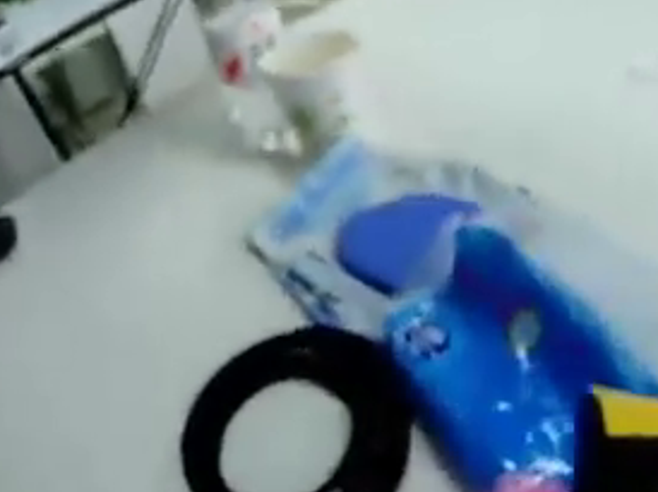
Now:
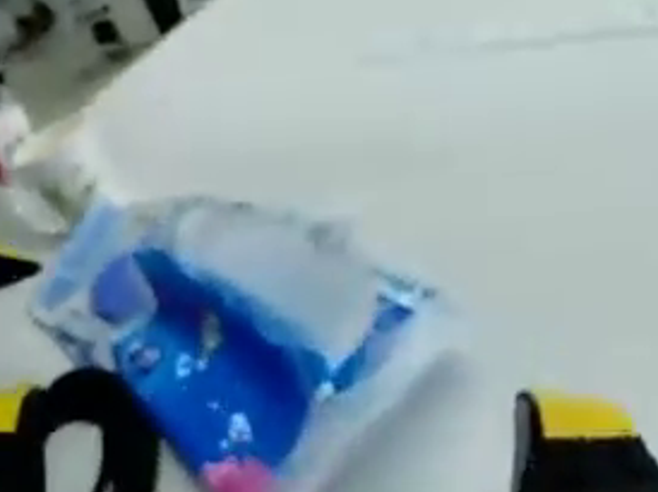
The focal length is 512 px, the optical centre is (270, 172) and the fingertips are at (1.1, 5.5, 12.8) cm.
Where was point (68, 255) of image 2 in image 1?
[309, 188]
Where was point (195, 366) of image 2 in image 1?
[497, 363]
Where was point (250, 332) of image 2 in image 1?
[598, 356]
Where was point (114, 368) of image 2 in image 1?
[378, 338]
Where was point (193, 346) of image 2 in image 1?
[497, 343]
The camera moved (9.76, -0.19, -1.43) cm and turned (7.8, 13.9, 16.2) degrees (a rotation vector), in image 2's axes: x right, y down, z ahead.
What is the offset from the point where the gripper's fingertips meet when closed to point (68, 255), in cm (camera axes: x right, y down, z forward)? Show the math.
Same point in image 1: (309, 188)
Lens distortion: too large to triangulate
Estimated depth ~ 34.6 cm
Right of the camera ~ -14.6 cm
Down from the camera ~ 6.0 cm
Offset = (right, down, depth) - fingertips = (-14.6, 6.0, 34.6) - (1.1, 5.5, 12.8) = (-15.7, 0.5, 21.8) cm
Would the fingertips close on that exact spot? no
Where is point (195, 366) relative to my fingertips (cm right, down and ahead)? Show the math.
Same point in image 1: (497, 363)
Lens distortion: too large to triangulate
Estimated depth ~ 19.8 cm
Right of the camera ~ -3.1 cm
Down from the camera ~ 7.9 cm
Offset = (right, down, depth) - fingertips = (-3.1, 7.9, 19.8) - (1.1, 5.5, 12.8) = (-4.2, 2.4, 7.0) cm
Would the fingertips close on that exact spot? no
